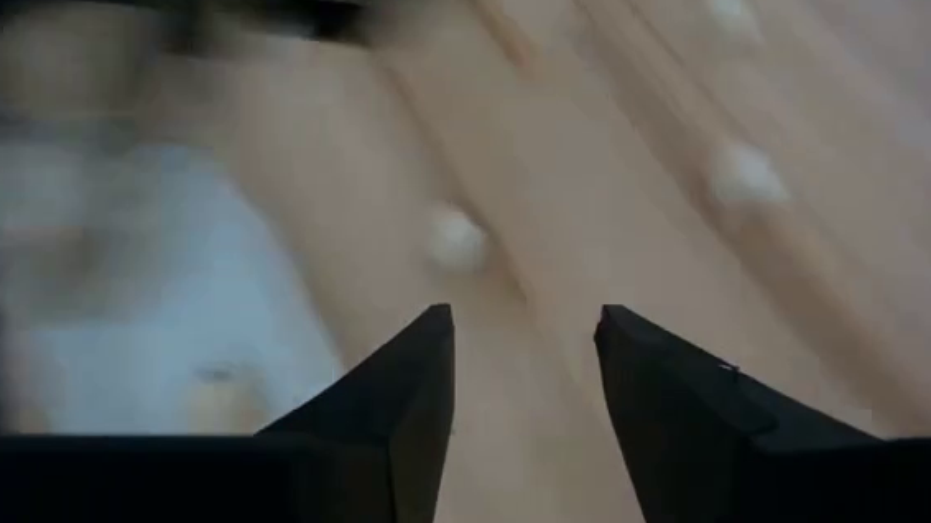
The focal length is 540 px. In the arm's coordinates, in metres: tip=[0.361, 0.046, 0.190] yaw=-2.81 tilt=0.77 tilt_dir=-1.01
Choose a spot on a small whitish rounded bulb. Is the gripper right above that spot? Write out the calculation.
Small whitish rounded bulb: at (456, 247)
Spot straight below the gripper: (582, 403)
Offset right in the image ~ -0.071 m
Offset up in the image ~ 0.094 m
Image right, in the arm's axes = (cos(yaw), sin(yaw)) = (cos(-2.81), sin(-2.81)) = (-0.946, -0.326)
Image up, in the arm's axes = (-sin(yaw), cos(yaw)) = (0.326, -0.946)
Move = offset right * image right + offset up * image up = -0.071 * (-0.946, -0.326) + 0.094 * (0.326, -0.946) = (0.098, -0.066) m
New position = tip + move = (0.361, 0.046) + (0.098, -0.066) = (0.459, -0.020) m
Distance to move = sqrt(0.098**2 + (-0.066)**2) = 0.118 m
Lined up (within 0.02 m)? 0.118 >= 0.02, so no
